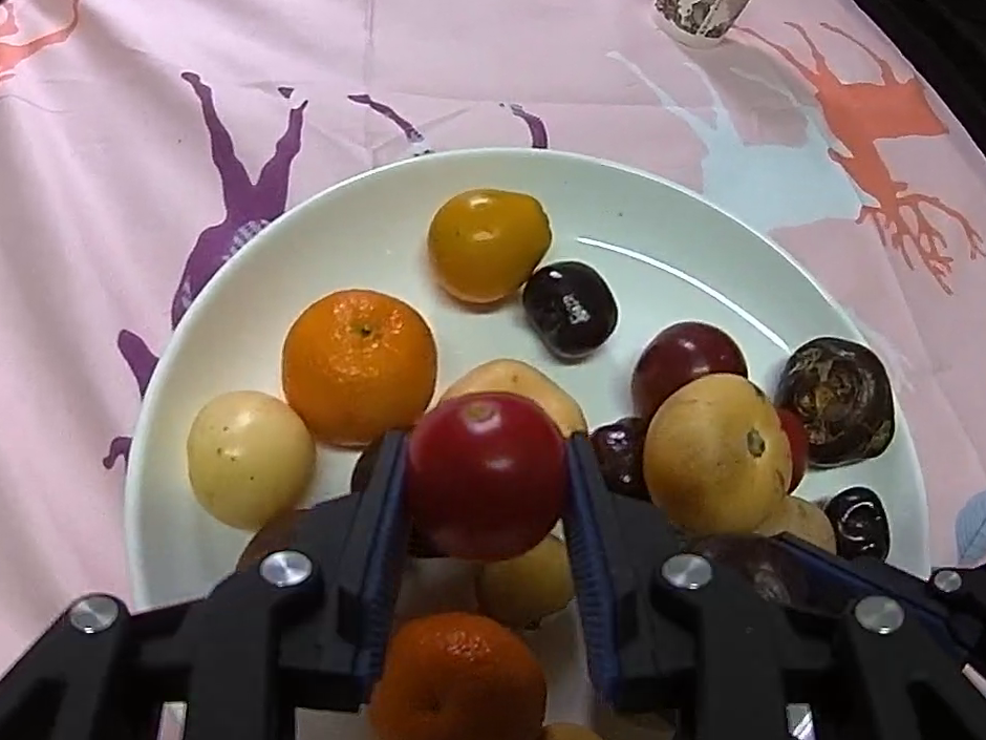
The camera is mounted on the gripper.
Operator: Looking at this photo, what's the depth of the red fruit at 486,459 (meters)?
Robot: Roughly 0.10 meters.
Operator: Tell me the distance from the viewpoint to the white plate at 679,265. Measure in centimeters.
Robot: Roughly 25 centimeters.
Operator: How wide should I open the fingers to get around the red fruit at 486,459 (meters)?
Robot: Roughly 0.03 meters.
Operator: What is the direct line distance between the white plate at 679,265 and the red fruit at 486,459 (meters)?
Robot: Roughly 0.17 meters.
